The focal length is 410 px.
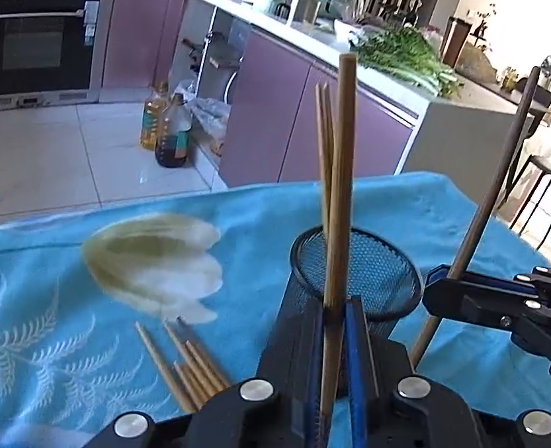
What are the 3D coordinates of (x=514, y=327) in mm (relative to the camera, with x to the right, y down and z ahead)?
(99, 45, 146)

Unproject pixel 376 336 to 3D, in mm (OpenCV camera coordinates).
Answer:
(25, 29, 99)

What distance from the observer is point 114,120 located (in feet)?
7.003

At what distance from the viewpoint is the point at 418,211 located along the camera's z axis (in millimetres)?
535

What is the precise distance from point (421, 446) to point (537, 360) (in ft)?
1.220

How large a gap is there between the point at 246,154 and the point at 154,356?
1279 millimetres

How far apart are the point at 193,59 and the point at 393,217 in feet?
5.567

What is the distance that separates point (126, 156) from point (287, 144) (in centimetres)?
98.8

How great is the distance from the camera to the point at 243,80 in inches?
57.00

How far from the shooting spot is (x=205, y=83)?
1798 millimetres

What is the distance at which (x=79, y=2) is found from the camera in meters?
1.795

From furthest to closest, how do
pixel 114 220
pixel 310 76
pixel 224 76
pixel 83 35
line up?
pixel 83 35, pixel 224 76, pixel 310 76, pixel 114 220

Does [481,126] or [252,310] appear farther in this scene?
[481,126]

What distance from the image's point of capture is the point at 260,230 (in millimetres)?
411

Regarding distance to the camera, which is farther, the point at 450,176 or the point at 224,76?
the point at 224,76

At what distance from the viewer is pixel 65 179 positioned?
1607 millimetres

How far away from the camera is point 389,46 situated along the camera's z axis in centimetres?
93.0

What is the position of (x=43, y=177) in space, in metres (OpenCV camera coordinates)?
(-1.026, -0.189, 1.576)

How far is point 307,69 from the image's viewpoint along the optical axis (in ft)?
3.669

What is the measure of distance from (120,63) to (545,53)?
5.434 meters

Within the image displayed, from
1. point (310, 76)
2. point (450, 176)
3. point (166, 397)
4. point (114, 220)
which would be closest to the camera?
point (166, 397)

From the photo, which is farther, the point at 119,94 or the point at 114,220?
the point at 119,94

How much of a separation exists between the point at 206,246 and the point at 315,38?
88.2cm
